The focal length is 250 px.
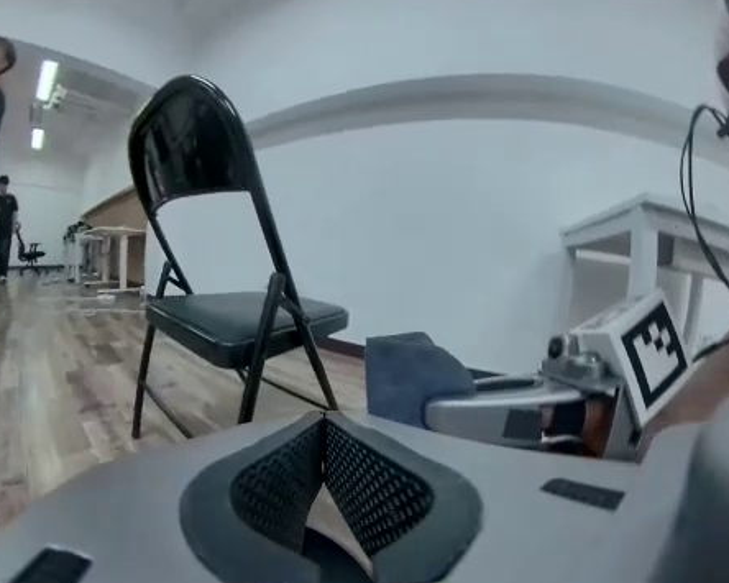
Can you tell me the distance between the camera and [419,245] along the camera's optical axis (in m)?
1.21

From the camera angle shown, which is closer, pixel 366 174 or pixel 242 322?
pixel 242 322

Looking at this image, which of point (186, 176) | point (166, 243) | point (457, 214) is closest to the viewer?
point (186, 176)

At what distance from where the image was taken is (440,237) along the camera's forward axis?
1.17 m

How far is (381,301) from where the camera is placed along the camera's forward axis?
129.2cm

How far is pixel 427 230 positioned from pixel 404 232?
114 mm

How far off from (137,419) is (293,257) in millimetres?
1192

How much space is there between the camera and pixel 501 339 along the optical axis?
109.1cm

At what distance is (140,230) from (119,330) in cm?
177.1

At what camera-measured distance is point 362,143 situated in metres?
1.28

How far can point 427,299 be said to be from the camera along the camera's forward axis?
120.9 centimetres

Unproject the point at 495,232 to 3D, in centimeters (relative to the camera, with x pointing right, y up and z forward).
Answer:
(59.9, 26.5, 108.0)

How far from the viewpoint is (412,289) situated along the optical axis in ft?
4.04

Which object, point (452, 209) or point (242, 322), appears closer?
point (242, 322)

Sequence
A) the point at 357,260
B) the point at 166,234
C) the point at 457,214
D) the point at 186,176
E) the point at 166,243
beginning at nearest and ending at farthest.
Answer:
the point at 186,176, the point at 166,243, the point at 457,214, the point at 357,260, the point at 166,234

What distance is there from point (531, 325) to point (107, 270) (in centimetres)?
452.4

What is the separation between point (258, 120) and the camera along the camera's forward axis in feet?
4.58

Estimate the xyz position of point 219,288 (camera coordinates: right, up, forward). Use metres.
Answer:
(-1.164, 0.028, 1.770)

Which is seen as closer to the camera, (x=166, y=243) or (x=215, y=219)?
(x=166, y=243)

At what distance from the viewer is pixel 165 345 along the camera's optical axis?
3.504 ft

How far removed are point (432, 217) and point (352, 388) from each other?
873mm

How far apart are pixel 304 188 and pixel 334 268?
0.55 m

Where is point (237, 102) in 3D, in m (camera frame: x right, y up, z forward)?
(-0.917, 1.471, 1.455)
